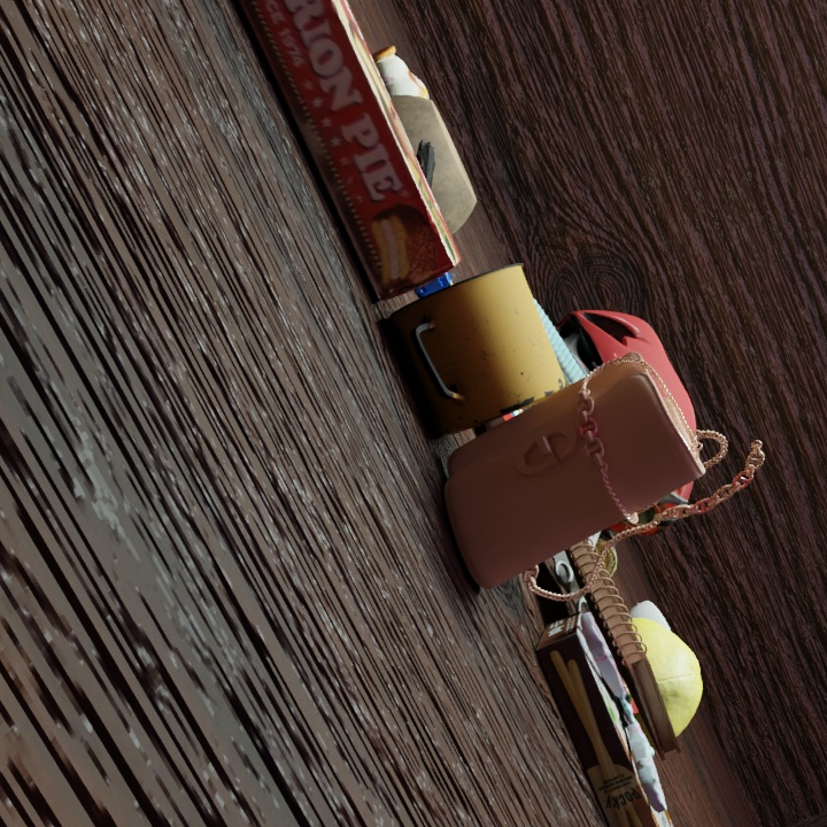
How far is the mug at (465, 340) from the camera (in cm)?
72.8
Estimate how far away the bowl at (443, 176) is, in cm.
111.8
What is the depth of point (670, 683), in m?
1.061
